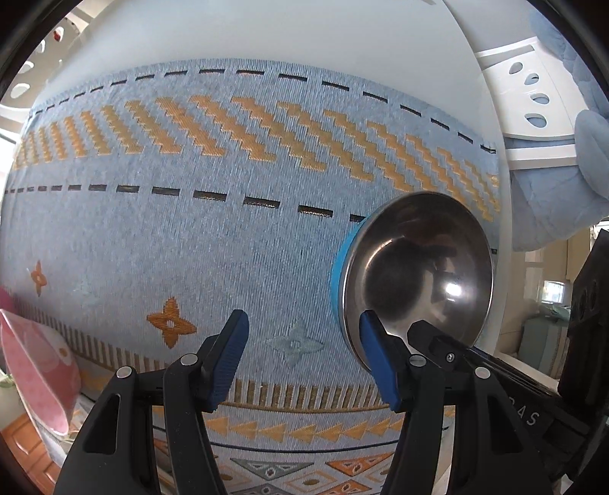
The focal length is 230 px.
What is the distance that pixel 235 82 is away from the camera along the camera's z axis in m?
0.168

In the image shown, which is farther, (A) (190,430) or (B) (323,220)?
(B) (323,220)

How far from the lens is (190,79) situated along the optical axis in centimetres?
16.2

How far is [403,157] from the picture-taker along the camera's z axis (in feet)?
0.625

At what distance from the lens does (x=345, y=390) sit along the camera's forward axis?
18.1 cm

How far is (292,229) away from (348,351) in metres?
0.110

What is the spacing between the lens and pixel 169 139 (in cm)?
16.0

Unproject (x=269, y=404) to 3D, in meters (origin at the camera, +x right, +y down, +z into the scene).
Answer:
(-0.028, 0.130, 0.171)

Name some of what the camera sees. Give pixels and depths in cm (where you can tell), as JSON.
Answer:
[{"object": "pink bowl", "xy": [34, 369]}, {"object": "blue woven mat", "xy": [190, 236], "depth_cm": 16.4}]

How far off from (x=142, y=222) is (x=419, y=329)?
218mm

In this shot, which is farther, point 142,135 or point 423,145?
point 423,145

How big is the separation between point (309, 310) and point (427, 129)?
0.710 ft

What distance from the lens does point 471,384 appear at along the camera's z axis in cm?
5.7

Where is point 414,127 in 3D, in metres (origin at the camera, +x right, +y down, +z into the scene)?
(0.114, -0.128, 0.194)

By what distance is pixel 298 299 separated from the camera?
17.6 centimetres

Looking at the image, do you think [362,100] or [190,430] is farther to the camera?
[362,100]

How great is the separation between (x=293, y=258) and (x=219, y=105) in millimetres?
148

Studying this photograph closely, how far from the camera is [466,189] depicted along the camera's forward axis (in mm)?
202
